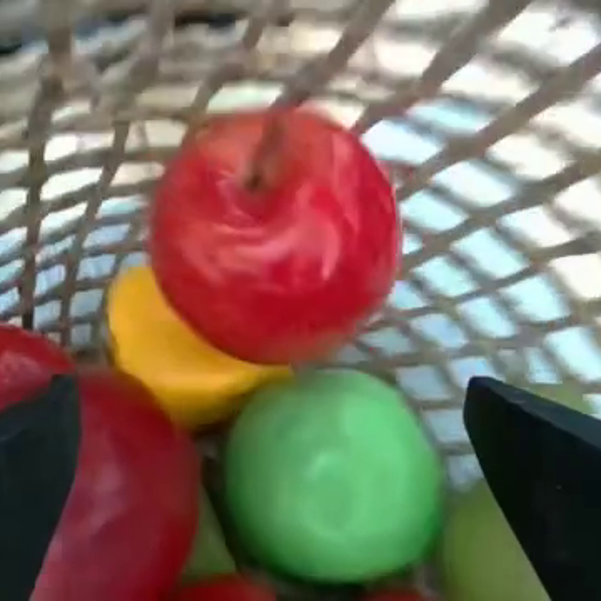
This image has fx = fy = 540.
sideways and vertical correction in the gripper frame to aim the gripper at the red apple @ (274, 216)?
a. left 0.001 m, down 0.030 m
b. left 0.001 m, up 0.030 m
b
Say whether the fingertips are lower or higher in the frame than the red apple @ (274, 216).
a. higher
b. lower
b
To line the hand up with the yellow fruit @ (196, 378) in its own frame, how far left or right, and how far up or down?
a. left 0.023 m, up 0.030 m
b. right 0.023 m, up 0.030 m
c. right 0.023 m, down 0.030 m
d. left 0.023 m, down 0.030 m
d
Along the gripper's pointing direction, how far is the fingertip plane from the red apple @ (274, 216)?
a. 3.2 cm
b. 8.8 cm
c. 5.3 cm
a
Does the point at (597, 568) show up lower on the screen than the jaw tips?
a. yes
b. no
a
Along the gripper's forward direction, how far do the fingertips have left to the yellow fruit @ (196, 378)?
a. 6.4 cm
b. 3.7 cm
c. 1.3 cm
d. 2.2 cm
a
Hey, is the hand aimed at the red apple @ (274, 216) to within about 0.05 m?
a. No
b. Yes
b
